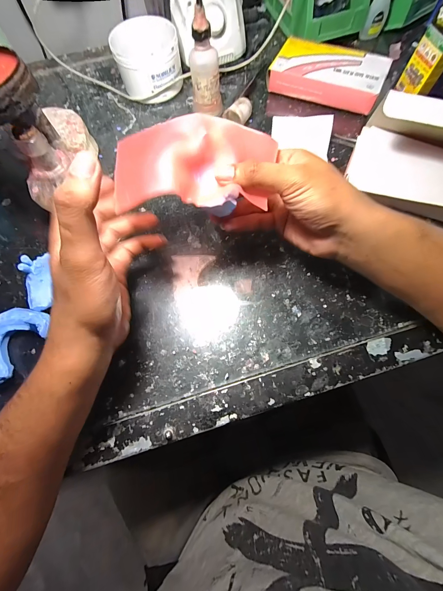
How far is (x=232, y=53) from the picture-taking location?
38.3 cm

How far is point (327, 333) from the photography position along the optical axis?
259 millimetres

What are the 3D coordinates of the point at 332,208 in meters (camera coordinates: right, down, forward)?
(0.085, -0.066, 0.194)

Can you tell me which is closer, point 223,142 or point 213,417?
point 223,142

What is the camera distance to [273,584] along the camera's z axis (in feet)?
0.66

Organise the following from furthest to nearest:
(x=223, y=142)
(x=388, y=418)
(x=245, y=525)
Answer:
1. (x=388, y=418)
2. (x=245, y=525)
3. (x=223, y=142)

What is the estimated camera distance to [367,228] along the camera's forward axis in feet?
0.65

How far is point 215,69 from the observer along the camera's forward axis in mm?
317

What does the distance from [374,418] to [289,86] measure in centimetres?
103.4

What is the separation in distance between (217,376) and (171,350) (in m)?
0.05

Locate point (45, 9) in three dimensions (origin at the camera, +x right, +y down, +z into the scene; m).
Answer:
(-0.273, -0.444, 0.391)

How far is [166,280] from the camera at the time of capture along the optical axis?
0.29 metres

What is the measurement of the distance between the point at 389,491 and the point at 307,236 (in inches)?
10.54

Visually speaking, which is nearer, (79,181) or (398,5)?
(79,181)

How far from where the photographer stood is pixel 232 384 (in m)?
0.25

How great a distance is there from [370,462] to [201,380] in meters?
0.35

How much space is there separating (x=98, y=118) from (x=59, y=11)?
0.659ft

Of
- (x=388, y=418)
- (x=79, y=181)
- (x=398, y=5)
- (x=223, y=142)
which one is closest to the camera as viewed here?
(x=79, y=181)

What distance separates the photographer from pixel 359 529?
0.726 ft

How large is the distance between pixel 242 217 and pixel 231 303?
0.299ft

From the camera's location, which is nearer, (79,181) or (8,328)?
(79,181)

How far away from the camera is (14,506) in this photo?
16.9 centimetres

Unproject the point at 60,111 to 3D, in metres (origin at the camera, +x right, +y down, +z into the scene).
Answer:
(-0.208, -0.238, 0.326)
